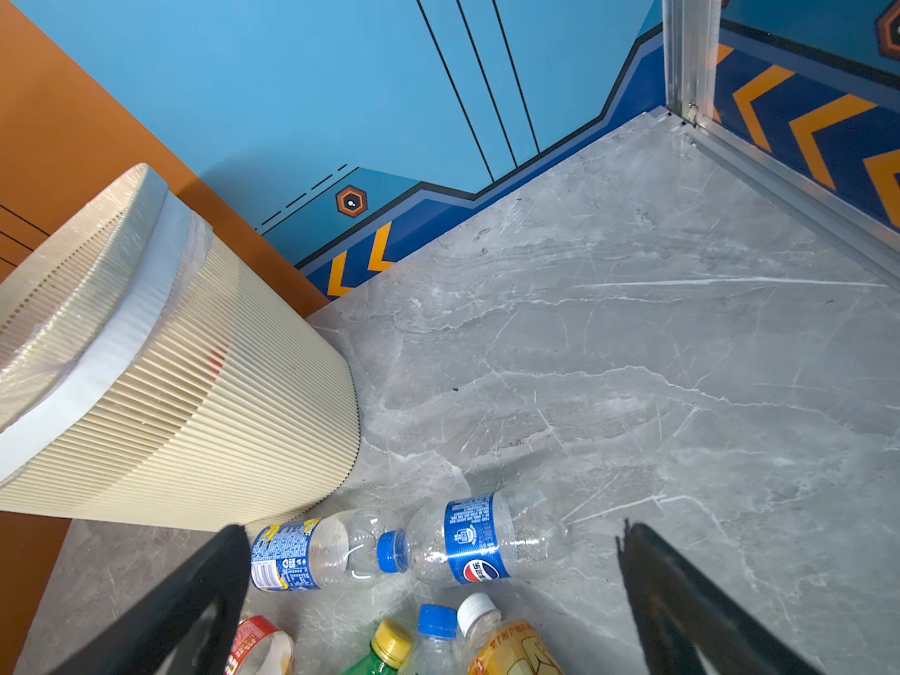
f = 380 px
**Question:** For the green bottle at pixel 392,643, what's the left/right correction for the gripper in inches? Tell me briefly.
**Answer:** Best guess: 1.1 inches to the left.

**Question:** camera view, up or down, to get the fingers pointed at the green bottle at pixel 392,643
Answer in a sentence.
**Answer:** It's down.

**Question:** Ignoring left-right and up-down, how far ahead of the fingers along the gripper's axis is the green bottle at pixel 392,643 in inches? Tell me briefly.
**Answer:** Roughly 3.7 inches.

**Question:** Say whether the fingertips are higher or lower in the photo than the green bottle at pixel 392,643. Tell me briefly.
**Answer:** In the photo, the fingertips appear higher than the green bottle at pixel 392,643.

